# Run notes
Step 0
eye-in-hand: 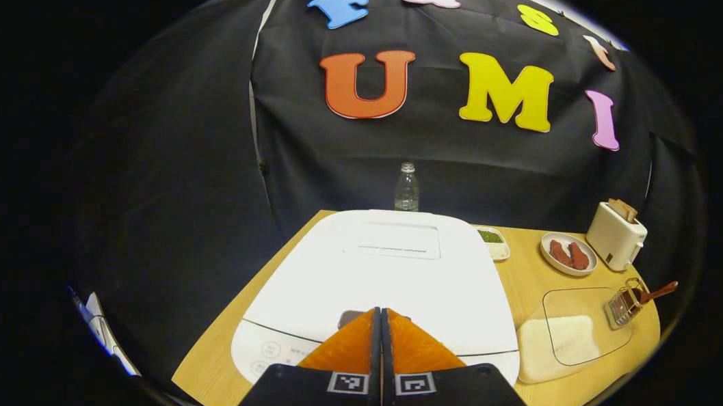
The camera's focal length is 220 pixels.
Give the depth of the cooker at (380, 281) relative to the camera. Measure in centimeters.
18.9cm.
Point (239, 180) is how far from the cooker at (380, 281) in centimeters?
69.3cm.
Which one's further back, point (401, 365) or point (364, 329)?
Point (364, 329).
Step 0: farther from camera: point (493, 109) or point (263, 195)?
Point (263, 195).
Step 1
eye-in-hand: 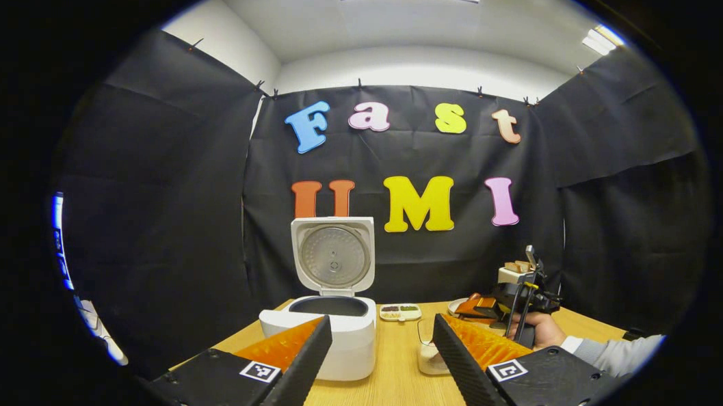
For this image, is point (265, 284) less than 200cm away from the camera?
Yes.
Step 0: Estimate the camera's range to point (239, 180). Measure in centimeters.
68.4cm.
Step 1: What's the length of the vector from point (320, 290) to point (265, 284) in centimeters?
54.1cm.
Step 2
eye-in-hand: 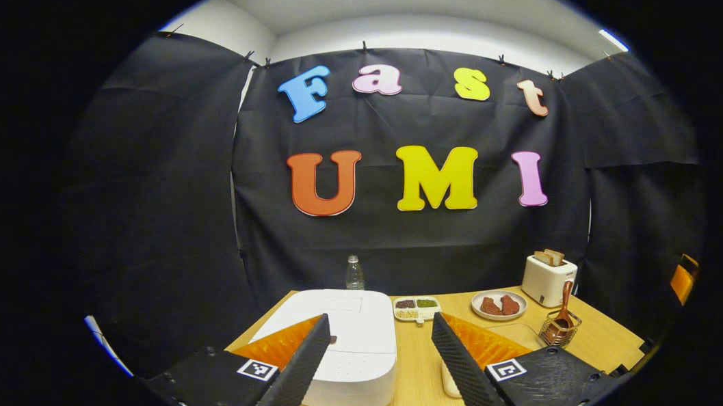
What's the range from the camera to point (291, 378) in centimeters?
6.1cm.
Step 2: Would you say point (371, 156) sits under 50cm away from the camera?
No.
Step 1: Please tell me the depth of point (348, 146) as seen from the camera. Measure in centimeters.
108.1cm.
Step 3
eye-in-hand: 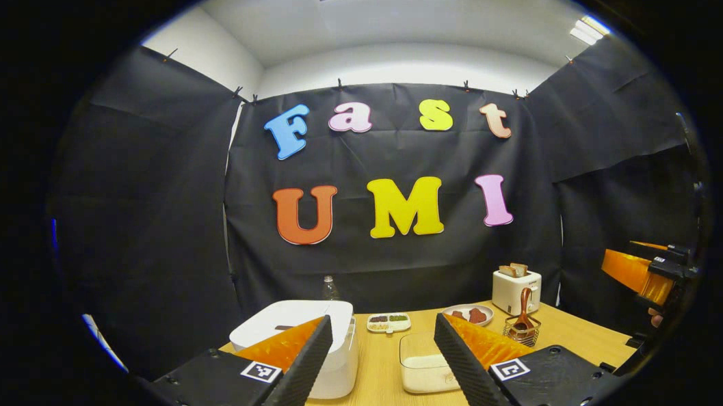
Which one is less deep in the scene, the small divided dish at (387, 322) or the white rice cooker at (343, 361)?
The white rice cooker.
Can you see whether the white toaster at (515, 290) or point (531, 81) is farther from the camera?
Point (531, 81).
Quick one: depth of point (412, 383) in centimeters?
26.9cm.
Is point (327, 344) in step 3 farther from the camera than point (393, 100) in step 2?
No.
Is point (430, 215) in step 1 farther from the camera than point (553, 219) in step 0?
Yes.
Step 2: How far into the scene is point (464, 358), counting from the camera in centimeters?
6.9cm.
